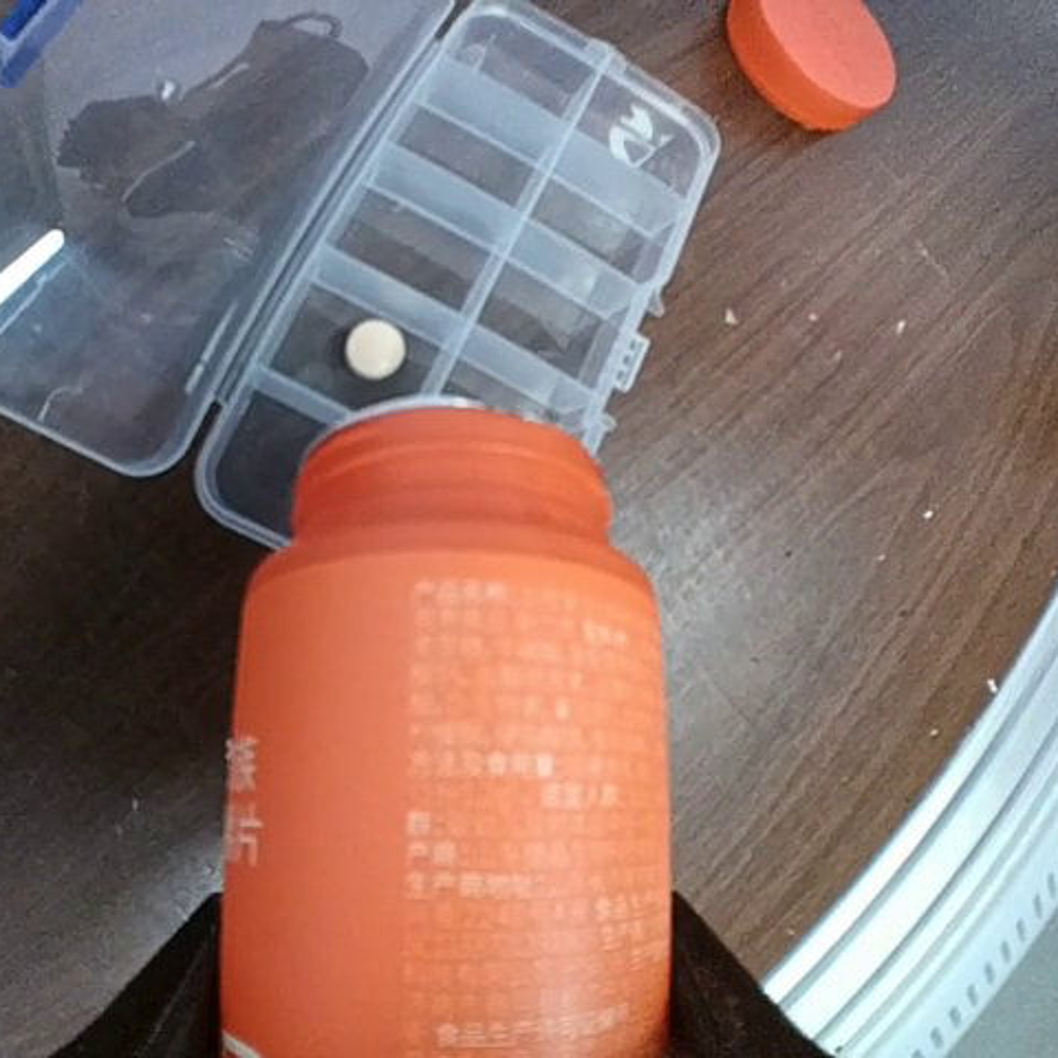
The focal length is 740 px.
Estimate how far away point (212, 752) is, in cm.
14.1
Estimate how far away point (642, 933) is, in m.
0.065
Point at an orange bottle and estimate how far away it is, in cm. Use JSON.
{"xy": [446, 836], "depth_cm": 6.1}
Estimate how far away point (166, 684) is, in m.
0.138
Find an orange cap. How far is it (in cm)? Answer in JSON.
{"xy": [818, 56], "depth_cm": 15.2}
